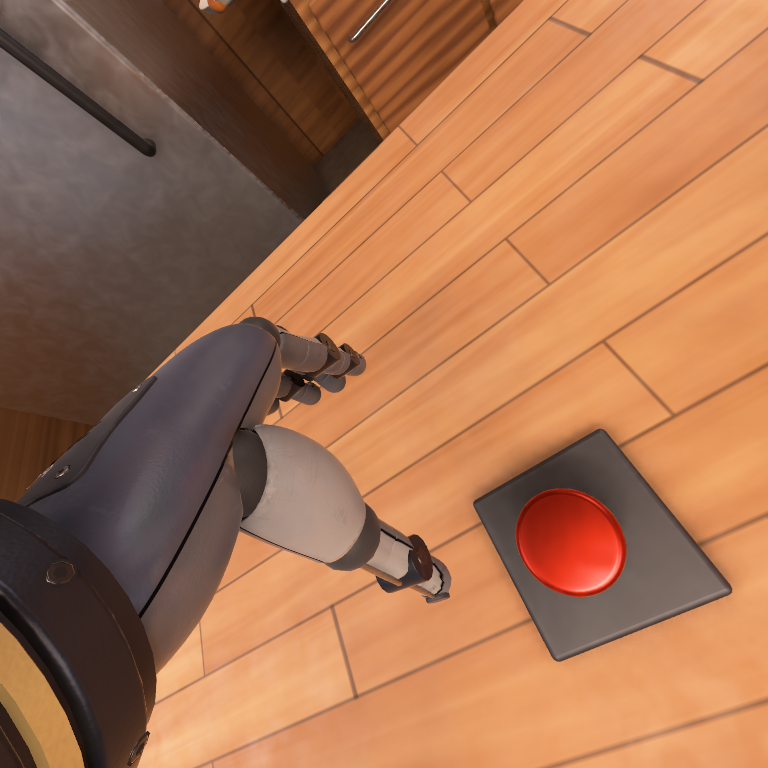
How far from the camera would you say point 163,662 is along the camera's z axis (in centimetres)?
7.1

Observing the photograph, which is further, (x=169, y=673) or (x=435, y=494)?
(x=169, y=673)

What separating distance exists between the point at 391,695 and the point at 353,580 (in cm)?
8.7

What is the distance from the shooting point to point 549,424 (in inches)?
11.65

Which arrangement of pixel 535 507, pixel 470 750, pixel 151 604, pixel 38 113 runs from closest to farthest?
pixel 151 604, pixel 535 507, pixel 470 750, pixel 38 113

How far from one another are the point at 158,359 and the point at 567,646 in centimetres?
163.2

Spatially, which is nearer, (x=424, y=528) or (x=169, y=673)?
(x=424, y=528)

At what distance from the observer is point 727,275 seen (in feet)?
0.863

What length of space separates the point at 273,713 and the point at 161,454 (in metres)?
0.396

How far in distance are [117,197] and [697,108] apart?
1248 millimetres

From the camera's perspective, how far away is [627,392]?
0.899ft

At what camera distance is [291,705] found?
341 millimetres

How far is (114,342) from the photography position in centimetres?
137.8

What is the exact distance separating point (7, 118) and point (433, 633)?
129.1 centimetres

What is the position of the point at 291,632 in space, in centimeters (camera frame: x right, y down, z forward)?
(-8.7, 23.5, 36.4)

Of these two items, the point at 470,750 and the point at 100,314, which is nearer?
the point at 470,750

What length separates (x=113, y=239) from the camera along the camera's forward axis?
111.7cm

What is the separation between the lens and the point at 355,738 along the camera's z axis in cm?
30.3

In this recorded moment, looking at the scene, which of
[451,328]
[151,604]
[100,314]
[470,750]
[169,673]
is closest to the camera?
[151,604]

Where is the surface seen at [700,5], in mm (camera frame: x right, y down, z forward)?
(274, -328, 334)

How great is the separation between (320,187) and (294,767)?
223.0 centimetres

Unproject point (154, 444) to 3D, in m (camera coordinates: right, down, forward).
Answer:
(-0.047, 0.012, 0.079)

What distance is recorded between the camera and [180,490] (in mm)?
75
